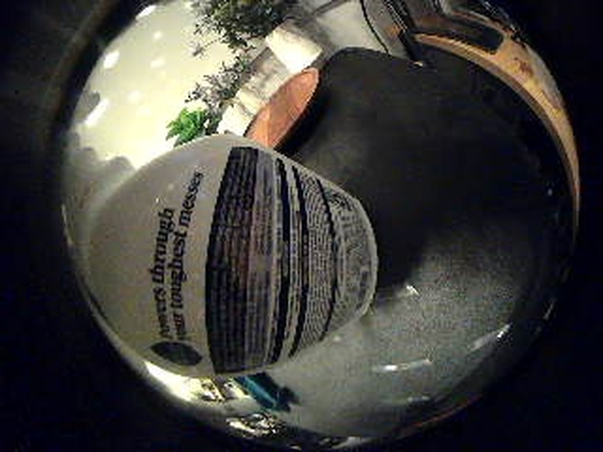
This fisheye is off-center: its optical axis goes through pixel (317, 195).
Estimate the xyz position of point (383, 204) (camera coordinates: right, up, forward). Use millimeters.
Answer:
(53, -12, 115)

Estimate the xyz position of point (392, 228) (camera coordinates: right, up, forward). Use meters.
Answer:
(0.056, -0.031, 0.103)

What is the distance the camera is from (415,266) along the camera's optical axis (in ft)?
0.271

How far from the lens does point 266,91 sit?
0.420 m

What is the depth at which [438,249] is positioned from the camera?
0.077 m

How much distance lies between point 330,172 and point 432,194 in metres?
0.107

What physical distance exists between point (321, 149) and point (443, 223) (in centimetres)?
16.0

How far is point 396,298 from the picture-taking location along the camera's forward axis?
80mm

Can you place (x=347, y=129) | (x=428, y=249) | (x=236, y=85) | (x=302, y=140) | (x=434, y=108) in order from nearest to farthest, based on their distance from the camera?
1. (x=428, y=249)
2. (x=434, y=108)
3. (x=347, y=129)
4. (x=302, y=140)
5. (x=236, y=85)

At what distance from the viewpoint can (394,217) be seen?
105 mm

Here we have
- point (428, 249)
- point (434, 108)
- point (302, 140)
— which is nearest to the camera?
point (428, 249)

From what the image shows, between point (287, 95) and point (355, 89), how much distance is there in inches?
6.24

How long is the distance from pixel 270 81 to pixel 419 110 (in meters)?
0.489

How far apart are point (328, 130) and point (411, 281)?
19.6cm

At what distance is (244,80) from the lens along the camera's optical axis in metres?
0.329

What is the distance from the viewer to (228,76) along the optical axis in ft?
0.883

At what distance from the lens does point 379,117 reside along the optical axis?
0.147m

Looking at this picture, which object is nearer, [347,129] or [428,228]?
[428,228]

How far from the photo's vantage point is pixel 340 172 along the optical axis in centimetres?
15.6

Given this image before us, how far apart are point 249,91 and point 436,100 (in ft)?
1.514

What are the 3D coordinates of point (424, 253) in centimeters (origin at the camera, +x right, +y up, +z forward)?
(7.4, -4.6, 8.2)

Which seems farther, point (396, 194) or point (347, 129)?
point (347, 129)

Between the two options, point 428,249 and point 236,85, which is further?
point 236,85
